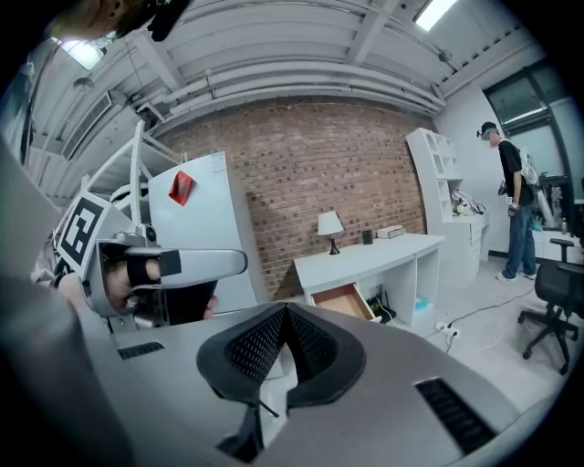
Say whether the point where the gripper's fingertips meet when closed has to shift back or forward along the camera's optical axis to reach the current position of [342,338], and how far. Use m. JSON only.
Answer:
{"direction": "back", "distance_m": 0.050}

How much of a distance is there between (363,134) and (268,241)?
1612 mm

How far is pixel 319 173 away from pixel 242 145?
81.8 cm

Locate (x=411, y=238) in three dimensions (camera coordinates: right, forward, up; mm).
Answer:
(1085, 995, -36)

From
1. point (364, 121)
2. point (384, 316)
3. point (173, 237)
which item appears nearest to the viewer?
point (173, 237)

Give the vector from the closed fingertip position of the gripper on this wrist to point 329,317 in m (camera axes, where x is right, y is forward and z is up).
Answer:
(0.033, -0.026, -0.002)

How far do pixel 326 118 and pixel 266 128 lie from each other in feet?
2.196

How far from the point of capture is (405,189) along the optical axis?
136.1cm

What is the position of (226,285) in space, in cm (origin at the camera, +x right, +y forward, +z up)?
(-32.9, 65.2, -26.2)

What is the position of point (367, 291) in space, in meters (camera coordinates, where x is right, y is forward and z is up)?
(0.807, 1.278, -0.600)

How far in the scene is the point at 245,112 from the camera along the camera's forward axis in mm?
1152

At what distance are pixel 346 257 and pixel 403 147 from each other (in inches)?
68.51

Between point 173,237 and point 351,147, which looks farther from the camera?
point 351,147

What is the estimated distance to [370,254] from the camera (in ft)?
3.096

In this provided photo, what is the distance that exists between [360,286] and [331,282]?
2.588 ft

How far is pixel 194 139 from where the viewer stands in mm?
1123

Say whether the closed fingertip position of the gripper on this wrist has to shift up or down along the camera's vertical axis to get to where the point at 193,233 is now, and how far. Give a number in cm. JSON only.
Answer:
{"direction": "up", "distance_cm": 6.0}

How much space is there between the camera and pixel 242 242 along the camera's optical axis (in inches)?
27.47

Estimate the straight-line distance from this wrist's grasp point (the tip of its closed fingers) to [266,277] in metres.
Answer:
1.247

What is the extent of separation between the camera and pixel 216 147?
1157mm

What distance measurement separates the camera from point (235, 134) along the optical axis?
1.165 metres

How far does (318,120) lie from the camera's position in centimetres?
122.7

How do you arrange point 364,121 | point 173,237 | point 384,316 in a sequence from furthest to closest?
point 364,121
point 384,316
point 173,237

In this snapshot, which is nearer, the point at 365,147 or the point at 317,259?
the point at 317,259

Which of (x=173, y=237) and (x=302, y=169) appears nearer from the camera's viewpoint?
(x=173, y=237)

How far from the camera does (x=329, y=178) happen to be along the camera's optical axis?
127.6 cm

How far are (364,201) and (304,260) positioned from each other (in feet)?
2.906
